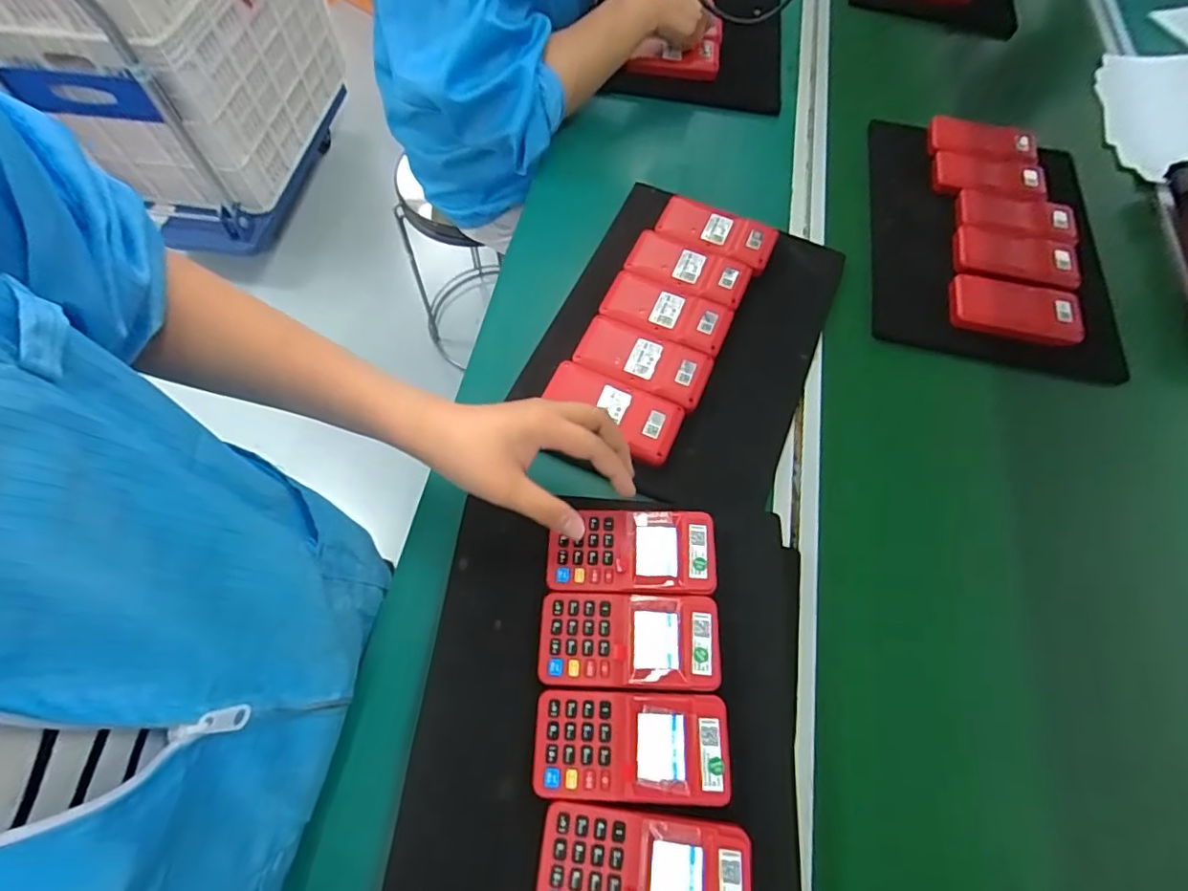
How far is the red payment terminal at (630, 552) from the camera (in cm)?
41.1
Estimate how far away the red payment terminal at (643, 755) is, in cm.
35.5
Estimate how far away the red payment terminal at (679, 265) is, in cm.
55.5
